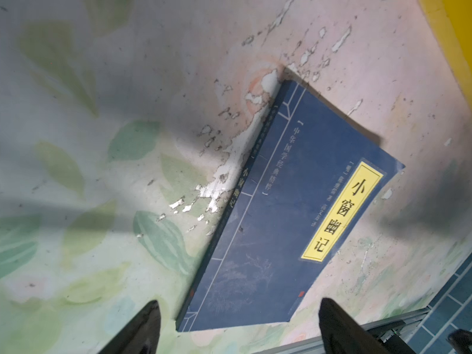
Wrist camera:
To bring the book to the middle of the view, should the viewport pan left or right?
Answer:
right
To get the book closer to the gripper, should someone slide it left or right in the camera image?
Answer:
left
